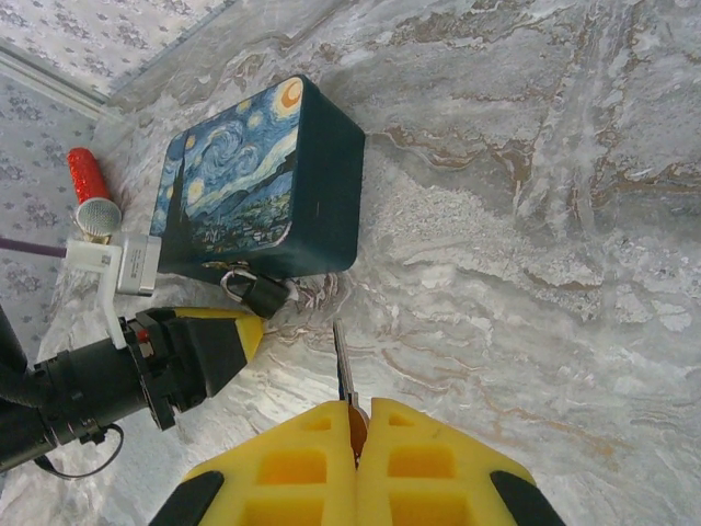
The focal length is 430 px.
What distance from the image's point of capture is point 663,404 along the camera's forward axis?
0.193 metres

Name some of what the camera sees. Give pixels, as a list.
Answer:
- key (341,356)

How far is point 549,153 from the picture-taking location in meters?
0.255

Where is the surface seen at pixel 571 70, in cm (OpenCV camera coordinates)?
(13.5, -11.9, 26.1)

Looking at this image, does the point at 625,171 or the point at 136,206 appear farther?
the point at 136,206

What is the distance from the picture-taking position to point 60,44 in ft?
2.280

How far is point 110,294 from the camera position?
27.8 cm

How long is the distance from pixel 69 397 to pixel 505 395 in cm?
26.0

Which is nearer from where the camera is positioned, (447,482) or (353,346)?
(447,482)

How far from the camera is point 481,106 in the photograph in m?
0.293

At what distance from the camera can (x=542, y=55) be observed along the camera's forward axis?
27.5 centimetres

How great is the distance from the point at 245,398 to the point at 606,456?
259 mm

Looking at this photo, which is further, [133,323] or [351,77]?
[351,77]

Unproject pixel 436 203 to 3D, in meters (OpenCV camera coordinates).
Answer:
(0.058, -0.041, 0.294)

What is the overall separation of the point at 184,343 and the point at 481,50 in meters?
0.292

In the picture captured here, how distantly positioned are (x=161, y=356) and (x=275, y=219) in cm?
11.9

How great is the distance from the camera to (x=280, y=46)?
467 mm

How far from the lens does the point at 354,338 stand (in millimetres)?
305
